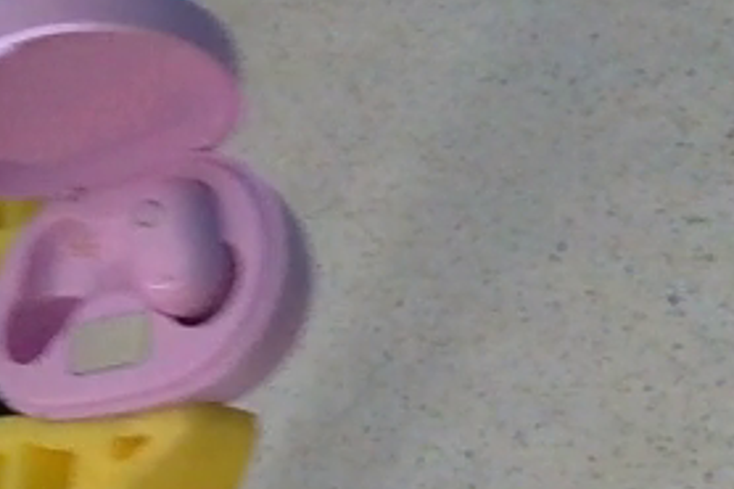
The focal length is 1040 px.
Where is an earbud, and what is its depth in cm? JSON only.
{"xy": [178, 255], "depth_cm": 14.9}
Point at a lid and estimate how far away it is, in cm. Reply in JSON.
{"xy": [67, 83], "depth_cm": 15.4}
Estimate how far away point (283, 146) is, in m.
0.65
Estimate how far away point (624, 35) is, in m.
0.48
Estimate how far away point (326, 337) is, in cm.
57.7
